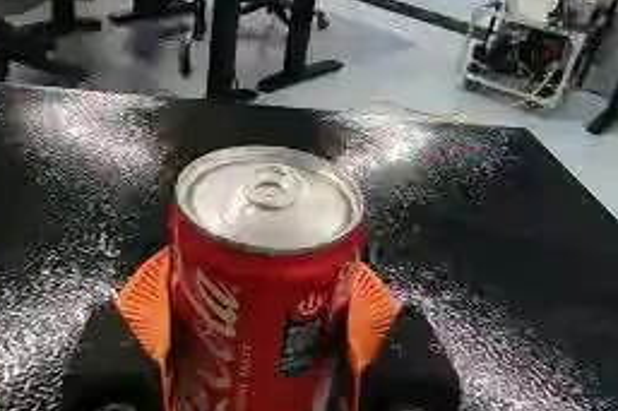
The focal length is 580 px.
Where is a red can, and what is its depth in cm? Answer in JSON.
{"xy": [265, 332], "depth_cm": 15.6}
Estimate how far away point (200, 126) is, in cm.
44.0
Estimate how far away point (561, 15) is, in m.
2.717
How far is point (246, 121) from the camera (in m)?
0.454
